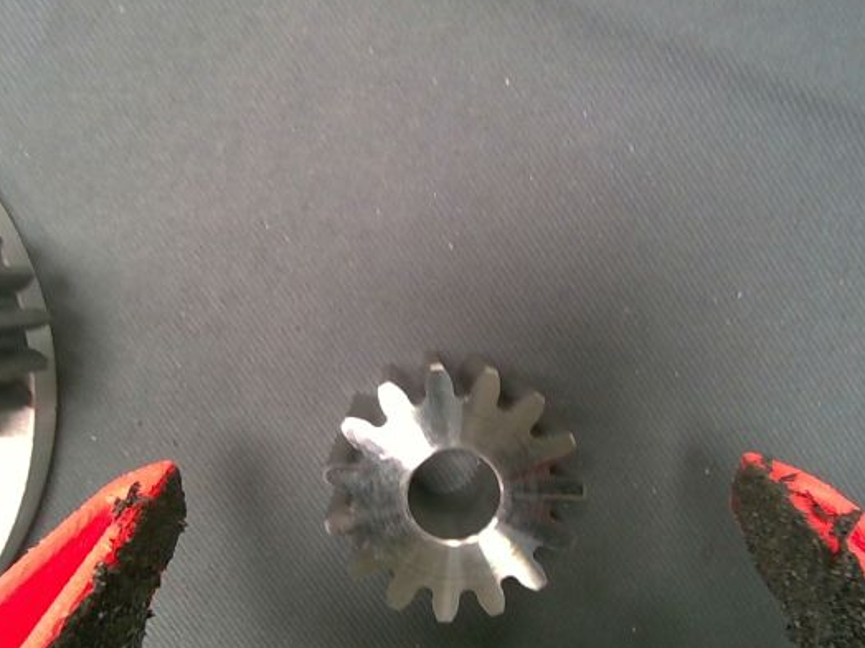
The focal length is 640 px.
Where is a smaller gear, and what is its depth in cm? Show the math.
Position in the image: (388, 480)
Edges: (344, 455), (563, 528)
Size in pixels = √((563 − 344)² + (528 − 455)²) = 231 px
Actual size ≈ 3.7 cm
Depth = focal length × actual size ÷ size in pixels = 640 × 3.7 ÷ 231 = 10.3 cm
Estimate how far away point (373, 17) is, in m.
0.121
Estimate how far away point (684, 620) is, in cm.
12.8
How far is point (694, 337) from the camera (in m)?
0.125
